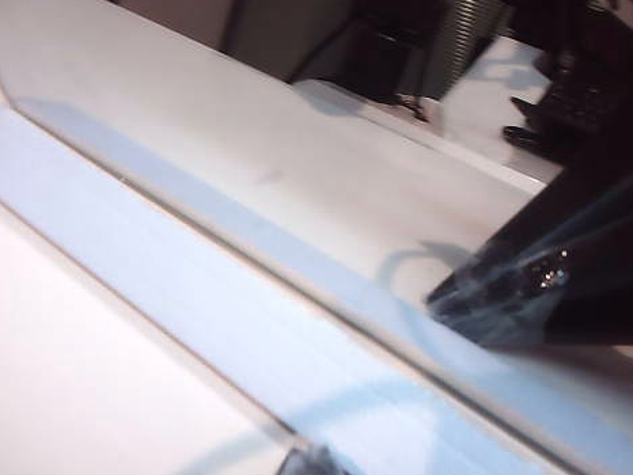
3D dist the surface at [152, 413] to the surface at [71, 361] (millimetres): 21
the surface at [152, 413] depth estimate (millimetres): 110
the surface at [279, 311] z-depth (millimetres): 106
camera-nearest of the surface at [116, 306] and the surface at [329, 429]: surface at [329, 429]
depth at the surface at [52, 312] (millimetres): 125
